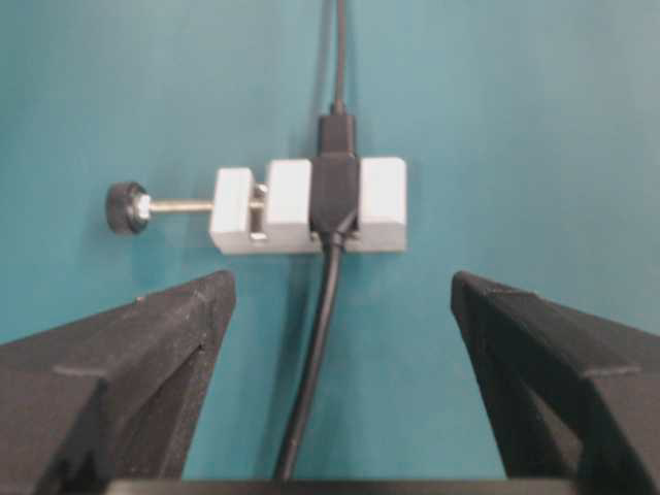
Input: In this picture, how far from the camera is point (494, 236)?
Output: 0.233 m
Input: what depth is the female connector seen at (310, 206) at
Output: 0.216 m
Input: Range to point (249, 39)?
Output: 0.289 m
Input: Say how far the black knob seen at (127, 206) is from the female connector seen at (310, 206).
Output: 0.065 m
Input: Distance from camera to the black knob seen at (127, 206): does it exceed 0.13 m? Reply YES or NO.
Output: YES
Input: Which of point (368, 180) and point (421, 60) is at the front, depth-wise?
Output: point (368, 180)
